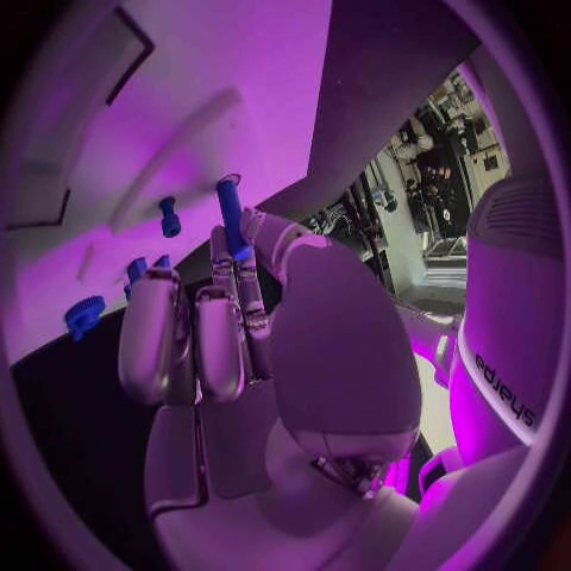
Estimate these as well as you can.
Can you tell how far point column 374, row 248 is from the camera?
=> 54.9 cm
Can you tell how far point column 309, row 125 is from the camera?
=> 10.3 cm
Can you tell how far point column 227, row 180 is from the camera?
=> 11.4 cm
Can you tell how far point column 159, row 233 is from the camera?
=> 11.6 cm
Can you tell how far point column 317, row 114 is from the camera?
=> 9.6 cm
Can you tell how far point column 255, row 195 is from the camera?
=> 17.8 cm
